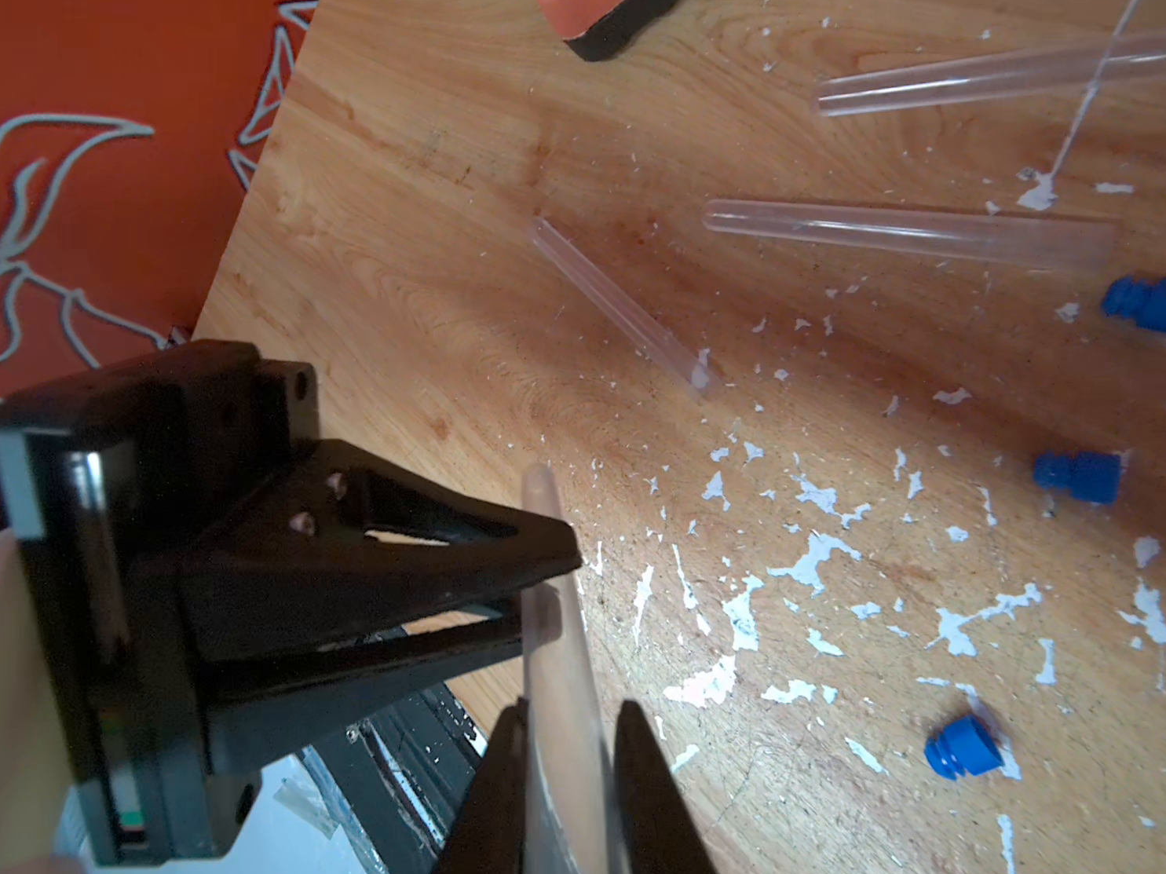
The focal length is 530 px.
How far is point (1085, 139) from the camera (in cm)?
19.6
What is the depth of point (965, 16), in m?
0.220
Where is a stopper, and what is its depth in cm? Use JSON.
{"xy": [960, 749], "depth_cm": 18.8}
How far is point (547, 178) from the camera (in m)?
0.325
